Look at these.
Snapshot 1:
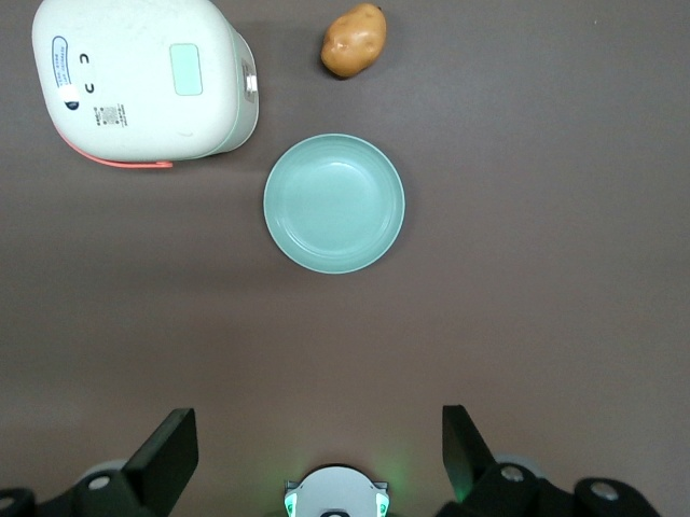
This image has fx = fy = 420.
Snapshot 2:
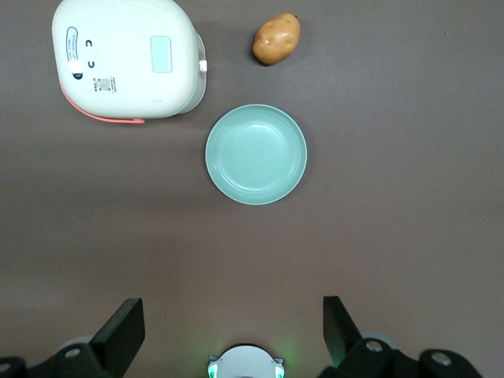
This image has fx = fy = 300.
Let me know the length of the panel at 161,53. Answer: ~45mm
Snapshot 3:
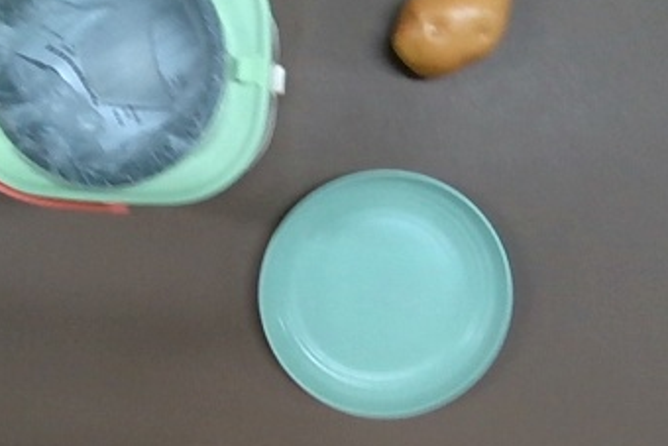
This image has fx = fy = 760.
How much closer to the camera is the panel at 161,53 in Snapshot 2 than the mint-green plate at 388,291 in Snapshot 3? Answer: 217mm
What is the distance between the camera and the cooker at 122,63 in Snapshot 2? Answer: ~395mm
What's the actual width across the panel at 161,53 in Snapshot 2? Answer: ~25mm
